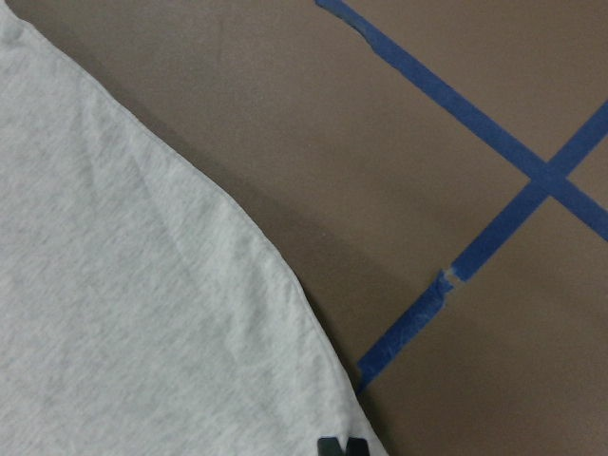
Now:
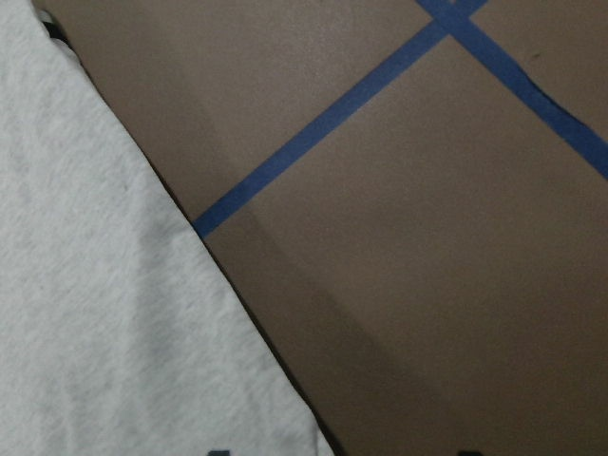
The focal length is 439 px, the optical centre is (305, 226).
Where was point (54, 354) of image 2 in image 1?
out of view
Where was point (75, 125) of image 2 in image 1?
out of view
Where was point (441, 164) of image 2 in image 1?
out of view
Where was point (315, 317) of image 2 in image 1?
out of view
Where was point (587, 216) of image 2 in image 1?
out of view
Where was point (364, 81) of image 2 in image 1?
out of view
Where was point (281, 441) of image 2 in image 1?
out of view
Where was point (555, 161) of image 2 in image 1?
out of view
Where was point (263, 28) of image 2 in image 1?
out of view
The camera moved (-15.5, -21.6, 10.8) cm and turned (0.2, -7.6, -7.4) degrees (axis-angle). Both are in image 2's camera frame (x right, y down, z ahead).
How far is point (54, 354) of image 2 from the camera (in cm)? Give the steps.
Match in image 1: out of view, so can't triangulate
Estimated depth: about 21.2 cm
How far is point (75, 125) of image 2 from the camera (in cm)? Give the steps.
Match in image 1: out of view, so can't triangulate
Estimated depth: about 22.7 cm
